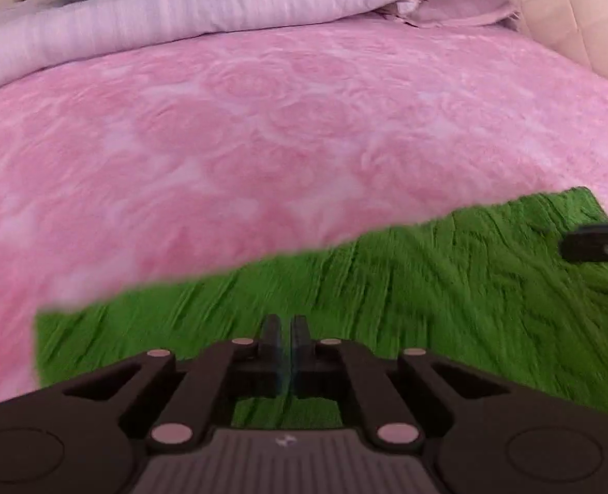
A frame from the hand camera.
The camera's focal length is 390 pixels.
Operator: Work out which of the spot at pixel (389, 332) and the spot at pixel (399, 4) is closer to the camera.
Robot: spot at pixel (389, 332)
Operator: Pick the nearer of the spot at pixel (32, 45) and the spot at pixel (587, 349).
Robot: spot at pixel (587, 349)
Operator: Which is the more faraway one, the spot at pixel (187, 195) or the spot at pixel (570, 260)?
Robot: spot at pixel (187, 195)
